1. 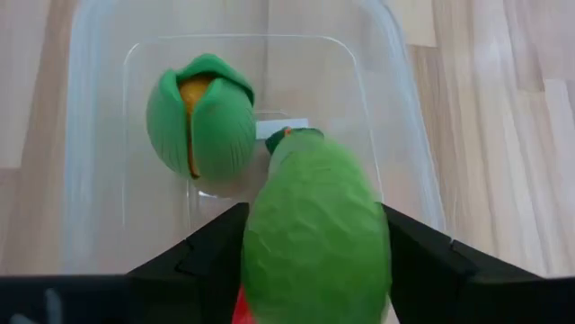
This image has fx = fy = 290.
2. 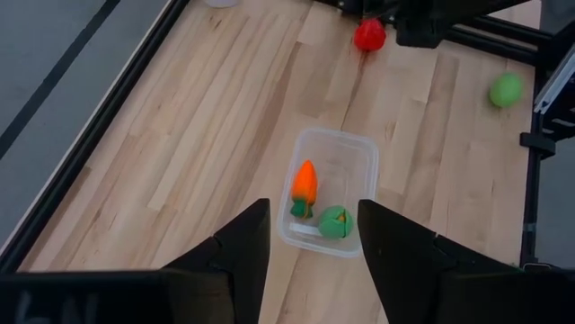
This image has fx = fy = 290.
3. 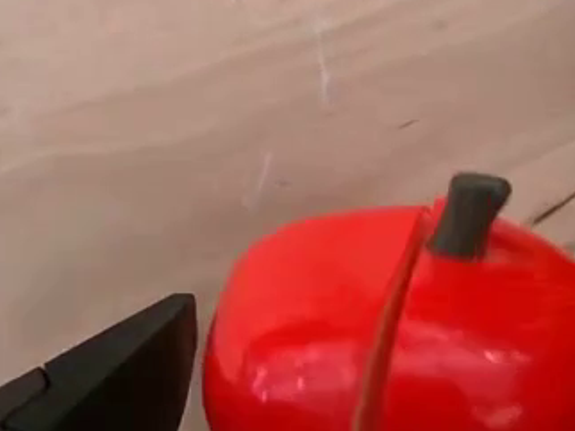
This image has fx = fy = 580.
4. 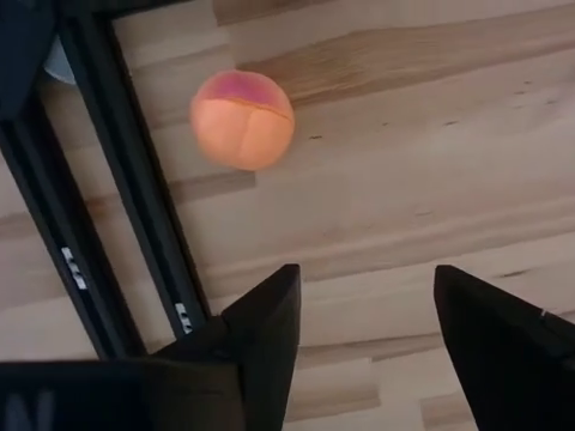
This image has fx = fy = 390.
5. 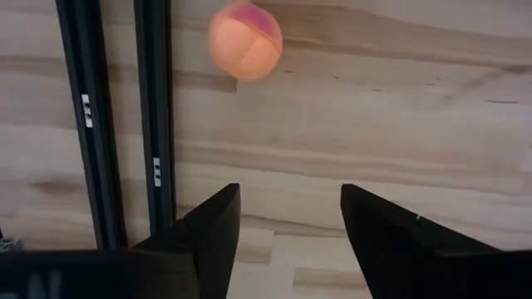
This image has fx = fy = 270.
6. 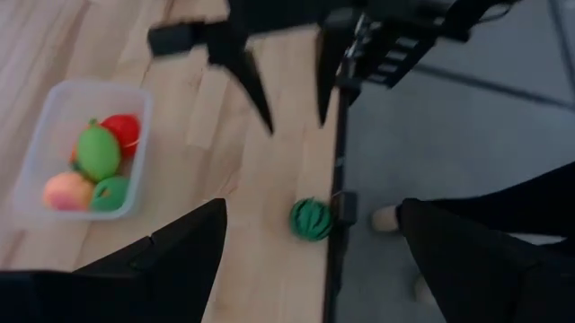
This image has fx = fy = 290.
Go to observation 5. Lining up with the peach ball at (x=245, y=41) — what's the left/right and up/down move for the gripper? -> Left by 1.0 inches, up by 2.5 inches.
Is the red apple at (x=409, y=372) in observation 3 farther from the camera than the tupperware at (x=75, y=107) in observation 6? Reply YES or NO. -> NO.
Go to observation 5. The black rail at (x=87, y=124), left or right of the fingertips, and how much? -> Left by 6.5 inches.
